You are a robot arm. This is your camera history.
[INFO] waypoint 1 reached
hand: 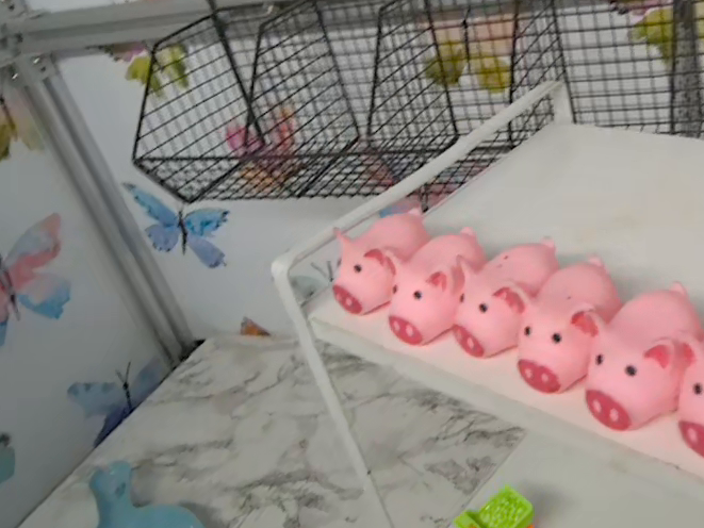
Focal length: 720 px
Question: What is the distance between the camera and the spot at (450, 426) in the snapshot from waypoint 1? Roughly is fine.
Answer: The depth is 0.74 metres.

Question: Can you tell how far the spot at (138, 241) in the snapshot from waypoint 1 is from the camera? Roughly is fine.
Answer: Somewhere near 0.99 metres.

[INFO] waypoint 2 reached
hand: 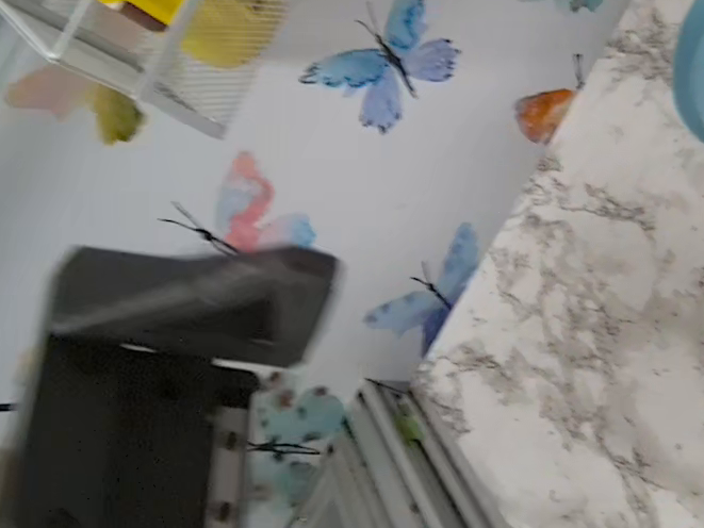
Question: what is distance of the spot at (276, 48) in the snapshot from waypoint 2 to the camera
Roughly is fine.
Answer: Depth: 0.65 metres.

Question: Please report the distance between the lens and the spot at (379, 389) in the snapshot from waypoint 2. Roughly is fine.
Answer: It's about 0.75 metres away.

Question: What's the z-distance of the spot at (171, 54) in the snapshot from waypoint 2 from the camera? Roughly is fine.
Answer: Somewhere near 0.46 metres.

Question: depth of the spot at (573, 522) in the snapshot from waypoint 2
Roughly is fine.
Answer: About 0.45 metres from the camera.

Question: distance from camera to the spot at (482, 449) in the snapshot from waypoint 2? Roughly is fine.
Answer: Roughly 0.56 metres.

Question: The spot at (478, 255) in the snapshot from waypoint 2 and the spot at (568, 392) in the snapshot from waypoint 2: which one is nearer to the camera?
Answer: Closer: the spot at (568, 392) in the snapshot from waypoint 2

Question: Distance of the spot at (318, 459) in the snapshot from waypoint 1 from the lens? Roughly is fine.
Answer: Around 0.77 metres.

